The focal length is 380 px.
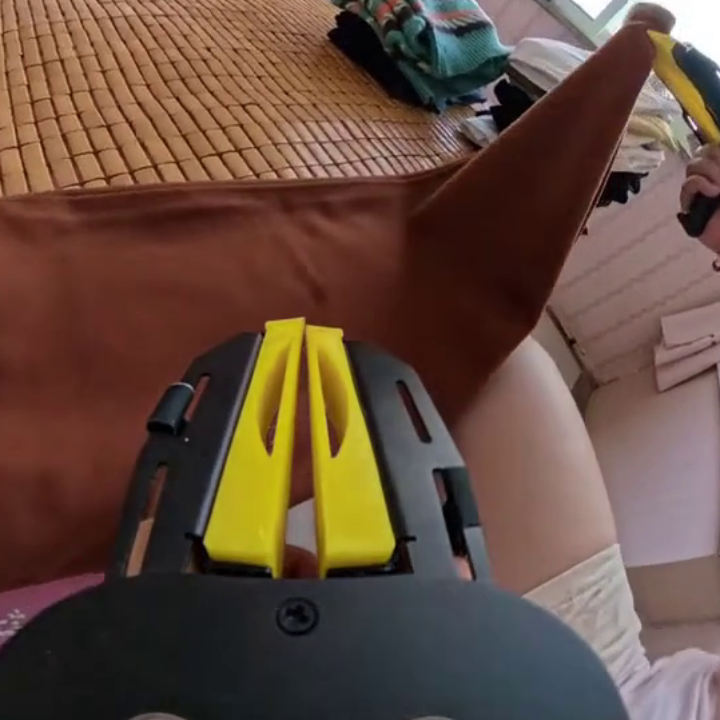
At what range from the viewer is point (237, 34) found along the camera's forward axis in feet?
1.67

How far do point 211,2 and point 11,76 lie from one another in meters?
0.50

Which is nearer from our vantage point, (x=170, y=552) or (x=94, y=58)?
(x=170, y=552)

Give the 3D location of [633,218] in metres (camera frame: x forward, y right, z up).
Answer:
(1.367, 1.245, 0.583)

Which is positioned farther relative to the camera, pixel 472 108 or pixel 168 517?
pixel 472 108

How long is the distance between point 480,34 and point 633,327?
4.995ft

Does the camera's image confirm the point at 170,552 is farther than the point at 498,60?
No

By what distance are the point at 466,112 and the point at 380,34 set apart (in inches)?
14.06

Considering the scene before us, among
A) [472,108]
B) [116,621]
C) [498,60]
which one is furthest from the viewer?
[472,108]

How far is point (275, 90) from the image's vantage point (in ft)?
1.60

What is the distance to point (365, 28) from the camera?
23.71 inches

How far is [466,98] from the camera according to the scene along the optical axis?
830mm

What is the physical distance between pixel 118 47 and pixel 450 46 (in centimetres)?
63.7

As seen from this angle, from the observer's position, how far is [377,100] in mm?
629

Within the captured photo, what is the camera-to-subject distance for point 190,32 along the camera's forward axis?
0.45 meters

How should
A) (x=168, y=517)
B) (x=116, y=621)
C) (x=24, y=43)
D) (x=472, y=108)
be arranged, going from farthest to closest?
(x=472, y=108) > (x=24, y=43) > (x=168, y=517) > (x=116, y=621)

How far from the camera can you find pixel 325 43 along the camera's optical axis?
2.129 ft

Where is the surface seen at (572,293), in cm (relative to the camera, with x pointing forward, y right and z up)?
(173.3, 108.1, 31.0)

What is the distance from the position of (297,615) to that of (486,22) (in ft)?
3.38

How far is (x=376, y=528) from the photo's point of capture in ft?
0.23

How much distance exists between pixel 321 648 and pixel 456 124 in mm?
969

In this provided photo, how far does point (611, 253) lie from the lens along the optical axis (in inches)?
59.38

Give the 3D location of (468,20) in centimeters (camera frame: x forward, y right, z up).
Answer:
(61.0, 27.3, 74.1)
